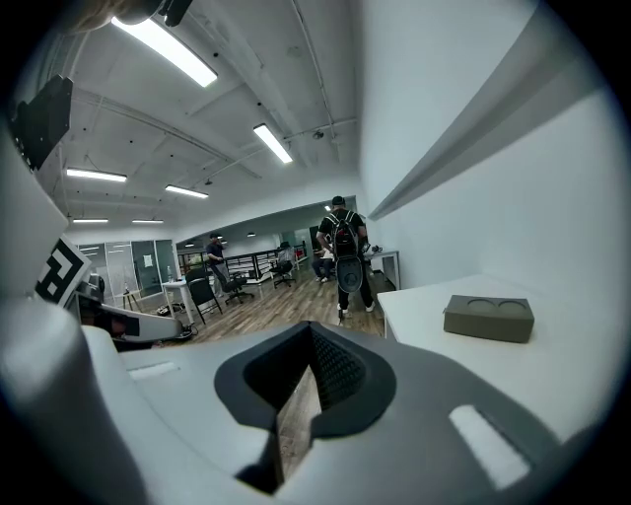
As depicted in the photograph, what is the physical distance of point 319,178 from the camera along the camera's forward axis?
4026 millimetres

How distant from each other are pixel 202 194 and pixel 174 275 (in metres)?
4.309

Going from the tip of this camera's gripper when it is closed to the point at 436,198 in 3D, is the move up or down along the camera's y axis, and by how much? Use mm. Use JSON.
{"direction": "up", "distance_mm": 436}

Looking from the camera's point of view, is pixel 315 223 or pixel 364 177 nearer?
pixel 364 177

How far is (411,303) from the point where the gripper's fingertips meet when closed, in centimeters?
63.6

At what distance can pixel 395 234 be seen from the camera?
216.3cm

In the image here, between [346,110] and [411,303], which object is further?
[346,110]

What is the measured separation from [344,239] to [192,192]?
165.82 inches

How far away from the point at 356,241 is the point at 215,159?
156.71 inches

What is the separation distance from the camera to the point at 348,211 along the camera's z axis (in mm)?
2064

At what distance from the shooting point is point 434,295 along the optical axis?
0.537 m

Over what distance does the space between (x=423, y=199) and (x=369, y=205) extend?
7.149 feet

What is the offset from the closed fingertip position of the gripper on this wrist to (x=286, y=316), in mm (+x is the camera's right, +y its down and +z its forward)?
(-412, 1086, 2225)

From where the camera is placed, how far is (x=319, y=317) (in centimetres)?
214.4

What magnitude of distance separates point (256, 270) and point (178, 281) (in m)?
2.578

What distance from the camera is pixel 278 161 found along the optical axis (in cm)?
377.8

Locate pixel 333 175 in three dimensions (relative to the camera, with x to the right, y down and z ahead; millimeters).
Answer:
(626, -2059, 3948)

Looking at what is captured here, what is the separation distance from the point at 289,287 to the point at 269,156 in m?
3.543

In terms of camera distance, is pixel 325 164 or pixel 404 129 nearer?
pixel 404 129

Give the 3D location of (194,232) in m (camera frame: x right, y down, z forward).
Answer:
(-4.603, -0.608, 4.979)

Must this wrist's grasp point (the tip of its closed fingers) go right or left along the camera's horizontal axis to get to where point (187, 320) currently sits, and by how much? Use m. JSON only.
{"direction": "left", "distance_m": 2.586}

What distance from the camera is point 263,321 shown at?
2229 millimetres

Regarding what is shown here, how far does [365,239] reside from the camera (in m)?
2.054

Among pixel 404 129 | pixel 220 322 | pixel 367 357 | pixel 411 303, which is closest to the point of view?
pixel 367 357

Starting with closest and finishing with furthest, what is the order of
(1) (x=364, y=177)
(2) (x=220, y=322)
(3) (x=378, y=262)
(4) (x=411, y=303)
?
(4) (x=411, y=303)
(2) (x=220, y=322)
(1) (x=364, y=177)
(3) (x=378, y=262)

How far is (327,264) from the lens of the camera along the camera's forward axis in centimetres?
390.0

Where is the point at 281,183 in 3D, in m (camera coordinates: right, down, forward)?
(-0.912, -1.934, 4.265)
